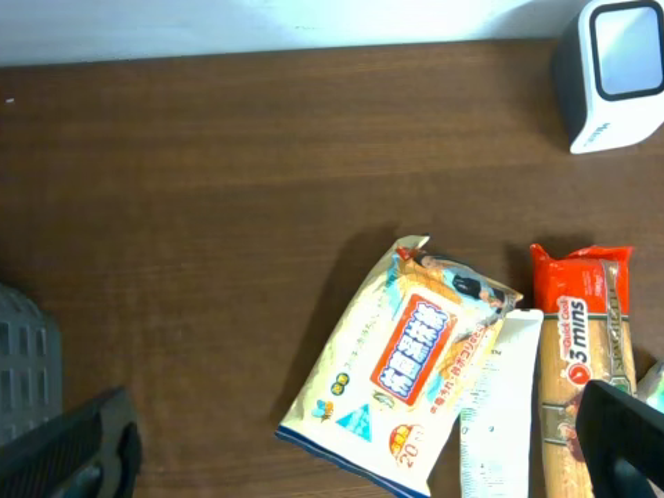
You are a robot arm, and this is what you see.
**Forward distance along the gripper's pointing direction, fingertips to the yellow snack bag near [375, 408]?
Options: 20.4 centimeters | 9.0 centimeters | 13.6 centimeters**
20.4 centimeters

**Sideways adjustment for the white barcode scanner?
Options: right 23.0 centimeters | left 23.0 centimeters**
right 23.0 centimeters

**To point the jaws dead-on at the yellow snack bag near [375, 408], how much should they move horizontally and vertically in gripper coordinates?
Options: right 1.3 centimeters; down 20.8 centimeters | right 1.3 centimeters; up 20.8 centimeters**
right 1.3 centimeters; down 20.8 centimeters

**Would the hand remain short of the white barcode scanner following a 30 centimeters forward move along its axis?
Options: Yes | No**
Yes

